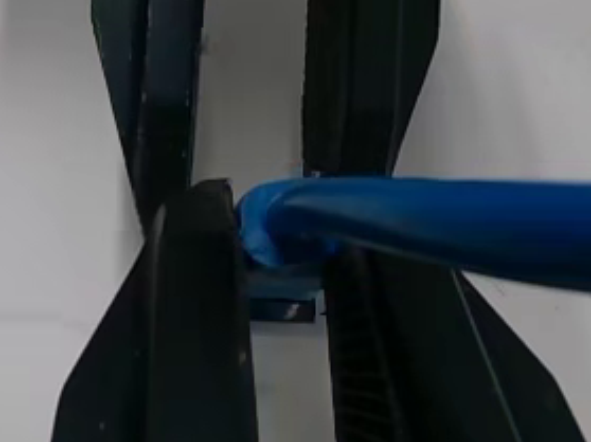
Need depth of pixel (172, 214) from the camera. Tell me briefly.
Pixel (172, 214) lies at roughly 8.3 cm from the camera.
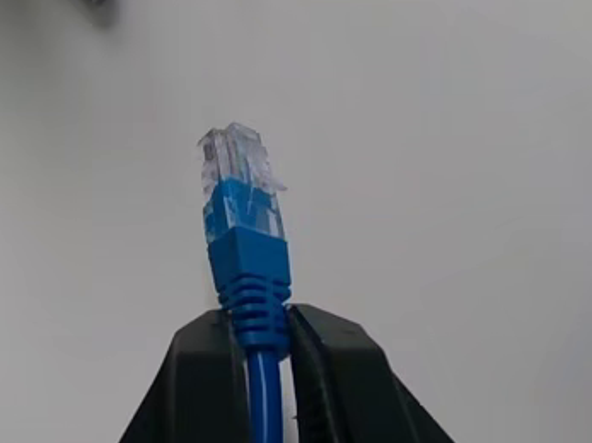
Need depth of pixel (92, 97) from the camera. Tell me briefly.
Pixel (92, 97) lies at roughly 19.0 cm from the camera.
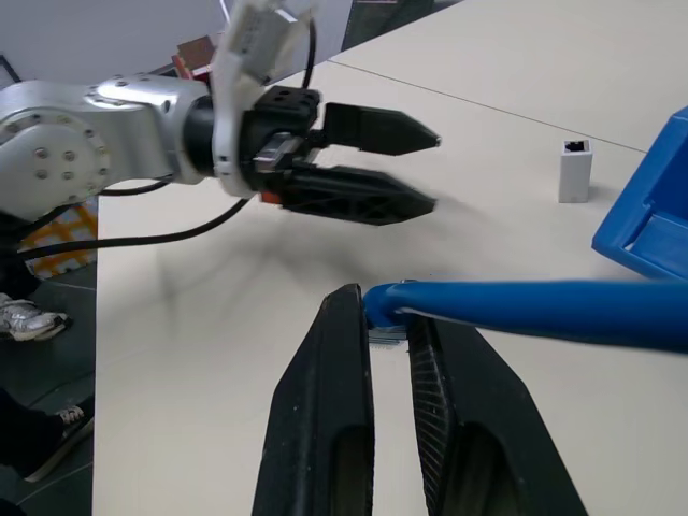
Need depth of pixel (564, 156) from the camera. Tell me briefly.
Pixel (564, 156) lies at roughly 25.4 cm from the camera.
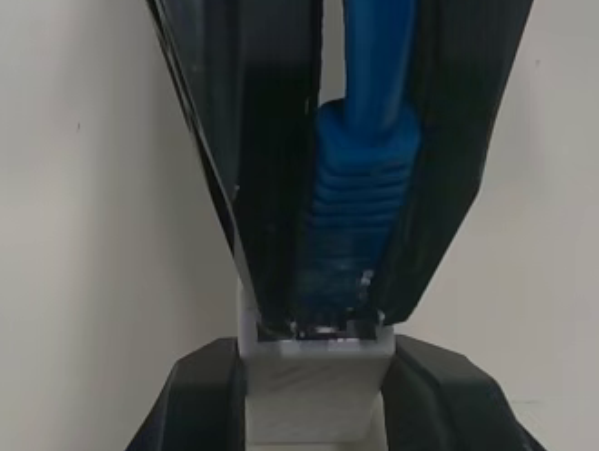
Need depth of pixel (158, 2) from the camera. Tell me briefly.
Pixel (158, 2) lies at roughly 6.7 cm from the camera.
